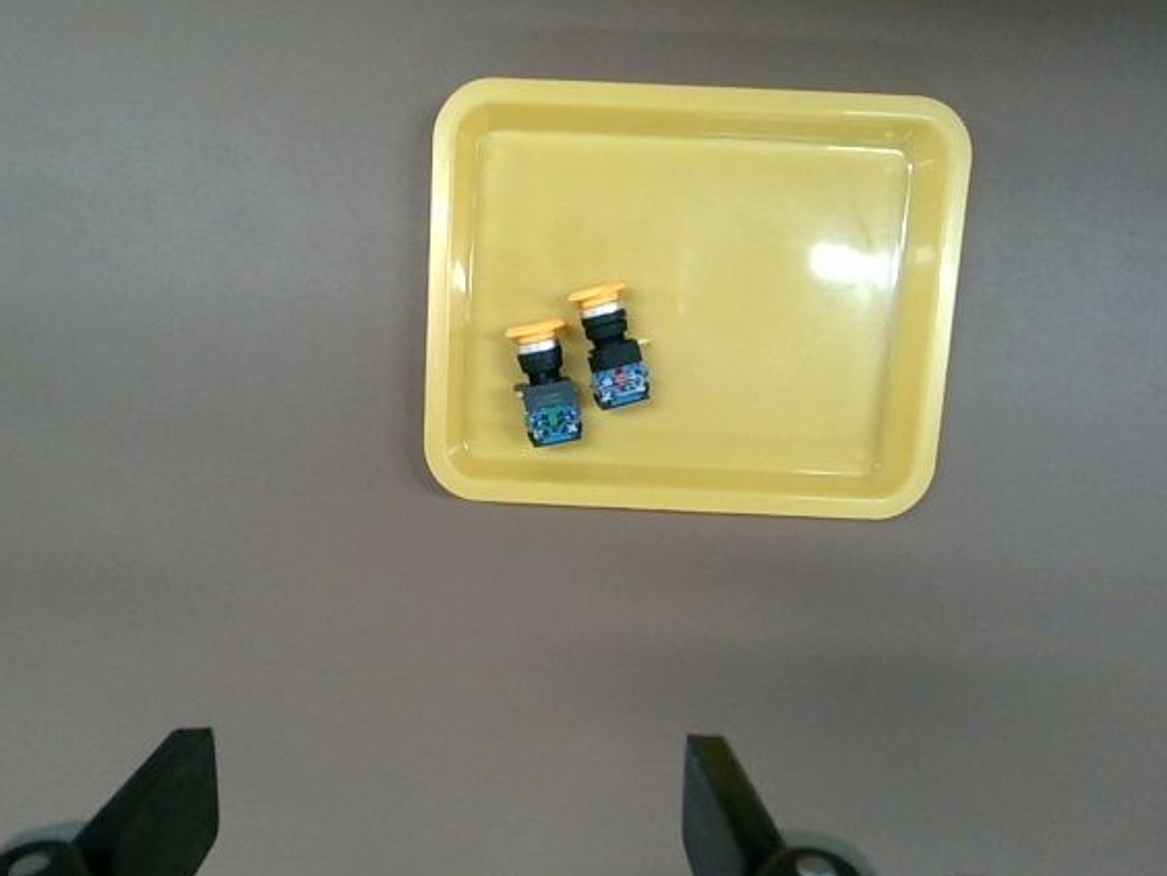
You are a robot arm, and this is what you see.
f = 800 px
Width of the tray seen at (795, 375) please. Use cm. The tray seen at (795, 375): about 33.4 cm.
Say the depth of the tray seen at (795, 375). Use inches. Somewhere near 21.2 in.
